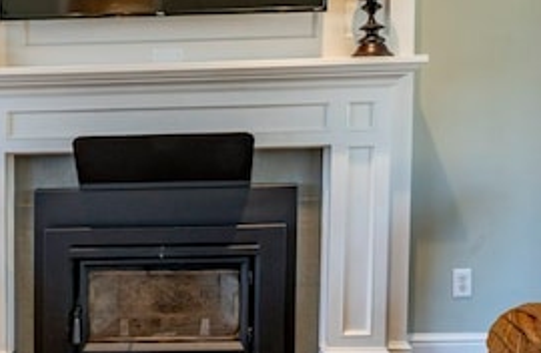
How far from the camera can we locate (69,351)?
2334mm

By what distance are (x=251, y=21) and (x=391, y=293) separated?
1.26 metres

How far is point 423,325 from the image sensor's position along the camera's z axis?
8.72ft

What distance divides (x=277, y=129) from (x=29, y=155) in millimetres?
1030

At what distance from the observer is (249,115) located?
7.62 ft

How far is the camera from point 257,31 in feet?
7.73

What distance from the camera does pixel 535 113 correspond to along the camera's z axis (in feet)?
8.59

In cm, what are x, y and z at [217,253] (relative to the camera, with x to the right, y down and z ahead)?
(-23, 31, 239)

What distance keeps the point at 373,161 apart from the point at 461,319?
0.83 m

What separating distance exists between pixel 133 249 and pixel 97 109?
0.59 m

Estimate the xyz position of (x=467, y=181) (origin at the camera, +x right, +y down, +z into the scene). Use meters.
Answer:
(0.81, 0.01, 2.62)

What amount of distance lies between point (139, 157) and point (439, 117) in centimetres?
128

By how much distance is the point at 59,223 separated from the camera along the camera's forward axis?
7.55ft

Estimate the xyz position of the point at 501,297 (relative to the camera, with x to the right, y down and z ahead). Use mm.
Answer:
(963, 510, 2692)

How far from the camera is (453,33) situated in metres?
2.55

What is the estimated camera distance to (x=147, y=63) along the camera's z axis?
2.30 m

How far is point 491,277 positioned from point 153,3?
1.83 m

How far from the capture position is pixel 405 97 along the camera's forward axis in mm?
2449

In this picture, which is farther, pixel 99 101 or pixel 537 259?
pixel 537 259
